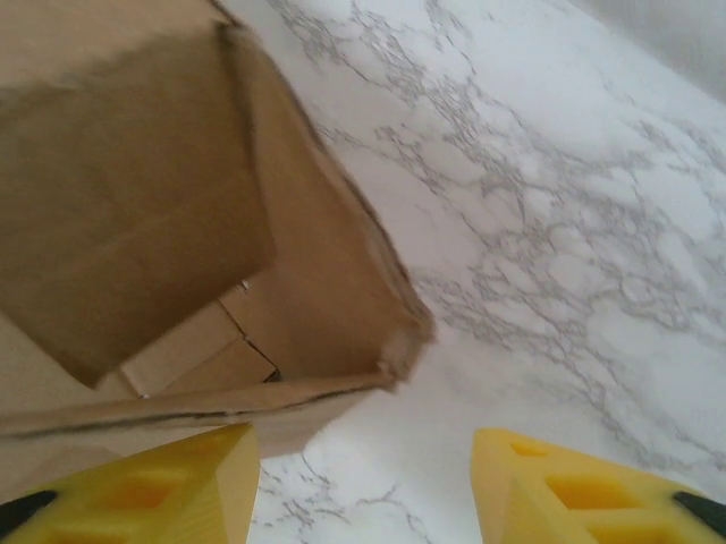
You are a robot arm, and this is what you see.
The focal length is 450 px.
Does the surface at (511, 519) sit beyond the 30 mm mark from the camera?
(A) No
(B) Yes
(B)
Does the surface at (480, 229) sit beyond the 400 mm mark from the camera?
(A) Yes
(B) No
(B)
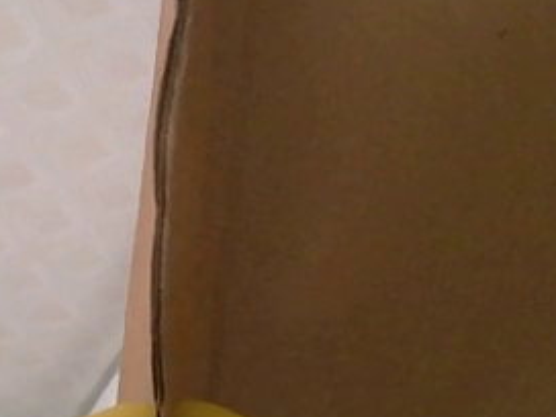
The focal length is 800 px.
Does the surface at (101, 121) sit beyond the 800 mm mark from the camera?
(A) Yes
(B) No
(B)
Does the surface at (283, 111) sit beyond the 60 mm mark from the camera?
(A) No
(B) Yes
(B)
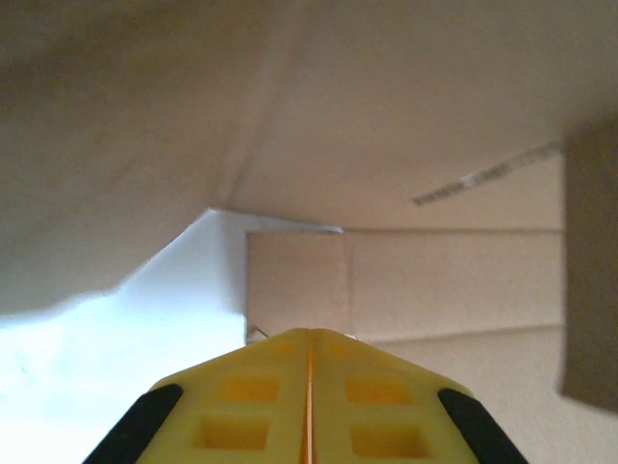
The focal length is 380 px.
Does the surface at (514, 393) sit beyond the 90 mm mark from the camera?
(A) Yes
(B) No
(A)
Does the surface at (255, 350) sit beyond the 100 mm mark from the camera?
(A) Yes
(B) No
(B)
